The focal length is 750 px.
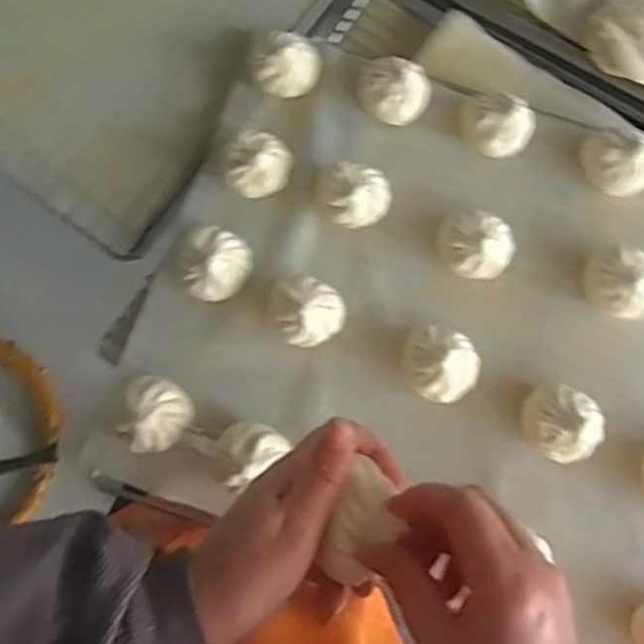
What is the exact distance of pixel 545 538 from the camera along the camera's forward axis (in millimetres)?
586

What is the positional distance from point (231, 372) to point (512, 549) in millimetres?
297

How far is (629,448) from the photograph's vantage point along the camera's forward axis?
0.58 m

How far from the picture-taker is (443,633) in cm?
35.6

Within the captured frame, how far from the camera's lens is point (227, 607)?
359mm

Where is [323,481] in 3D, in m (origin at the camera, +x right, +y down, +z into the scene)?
(0.002, 0.072, 0.373)

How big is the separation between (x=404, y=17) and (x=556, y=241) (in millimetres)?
239

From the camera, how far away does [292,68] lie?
0.58 meters

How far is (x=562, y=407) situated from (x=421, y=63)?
30.0 cm

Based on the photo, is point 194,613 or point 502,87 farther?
point 502,87

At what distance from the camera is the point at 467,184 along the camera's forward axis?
0.59 metres

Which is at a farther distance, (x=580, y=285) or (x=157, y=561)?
(x=580, y=285)

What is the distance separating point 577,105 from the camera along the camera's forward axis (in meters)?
0.61

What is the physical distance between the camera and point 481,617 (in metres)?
0.34

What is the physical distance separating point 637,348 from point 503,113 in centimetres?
21.0

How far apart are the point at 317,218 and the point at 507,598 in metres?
0.34

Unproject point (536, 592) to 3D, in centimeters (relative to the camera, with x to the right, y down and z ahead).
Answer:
(9.3, 11.2, 34.3)

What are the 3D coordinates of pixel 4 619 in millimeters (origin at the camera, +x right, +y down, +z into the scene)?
(-129, 117, 335)

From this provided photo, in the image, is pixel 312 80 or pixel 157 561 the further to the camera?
pixel 312 80

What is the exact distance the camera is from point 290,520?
36.8 centimetres

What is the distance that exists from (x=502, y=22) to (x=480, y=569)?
479 mm
